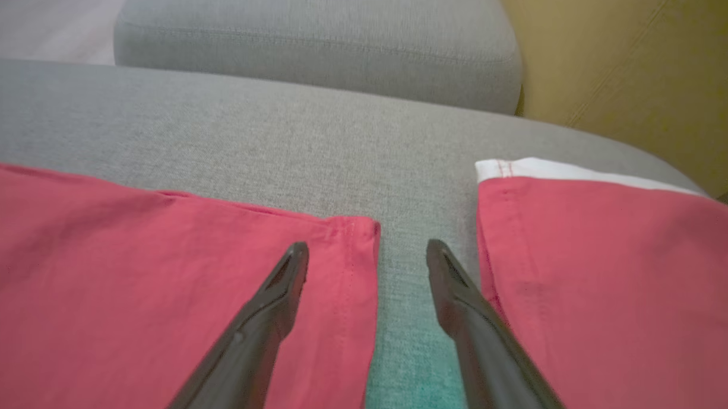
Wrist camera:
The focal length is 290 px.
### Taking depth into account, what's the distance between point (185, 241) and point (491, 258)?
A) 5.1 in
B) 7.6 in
A

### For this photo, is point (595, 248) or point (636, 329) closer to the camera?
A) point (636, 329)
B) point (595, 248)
A

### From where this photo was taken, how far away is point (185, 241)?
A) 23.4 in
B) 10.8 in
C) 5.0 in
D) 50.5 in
C

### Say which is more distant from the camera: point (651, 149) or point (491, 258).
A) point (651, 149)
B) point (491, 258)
A

